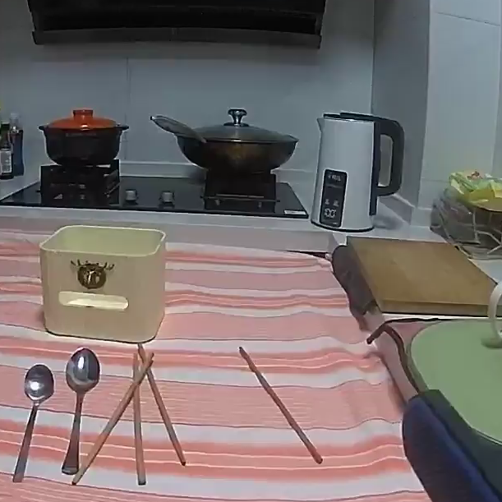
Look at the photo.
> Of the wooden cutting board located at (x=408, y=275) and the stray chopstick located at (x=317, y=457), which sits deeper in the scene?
the wooden cutting board
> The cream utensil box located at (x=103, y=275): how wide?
roughly 0.167 m
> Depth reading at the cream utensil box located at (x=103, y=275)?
roughly 0.657 m
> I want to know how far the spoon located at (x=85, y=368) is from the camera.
roughly 0.578 m
